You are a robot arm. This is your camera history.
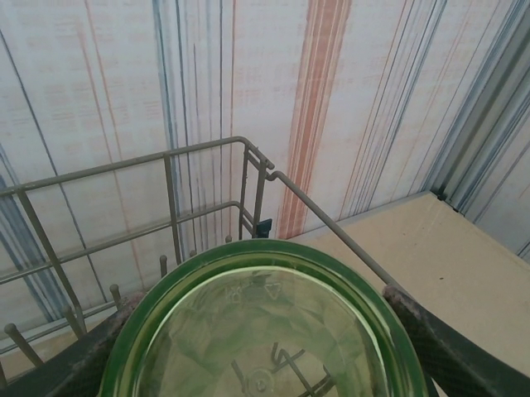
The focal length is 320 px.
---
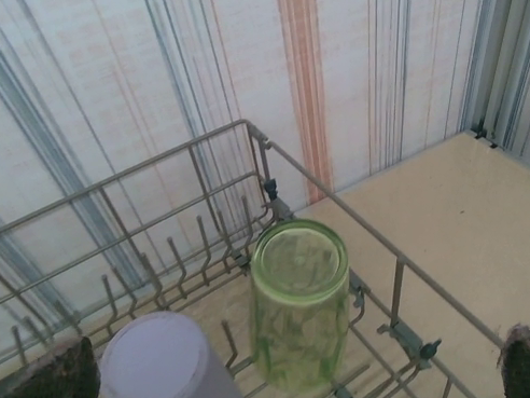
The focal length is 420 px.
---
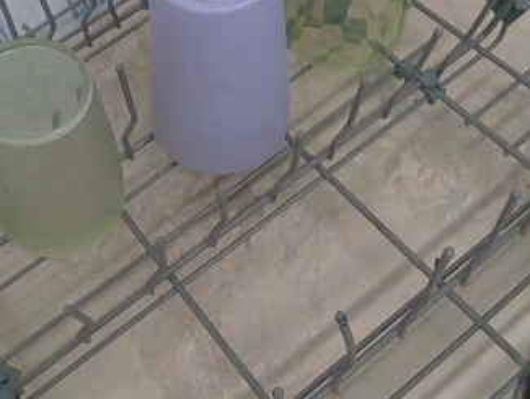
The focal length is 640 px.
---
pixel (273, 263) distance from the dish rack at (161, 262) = 75 mm
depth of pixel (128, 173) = 436 mm
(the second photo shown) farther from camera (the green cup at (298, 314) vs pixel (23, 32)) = Pixel (23, 32)
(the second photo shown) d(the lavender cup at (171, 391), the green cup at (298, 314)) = 82 mm
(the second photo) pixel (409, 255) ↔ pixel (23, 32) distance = 420 mm
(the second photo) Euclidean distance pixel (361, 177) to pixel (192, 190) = 251 mm
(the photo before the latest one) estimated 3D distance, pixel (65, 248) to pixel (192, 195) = 143 mm
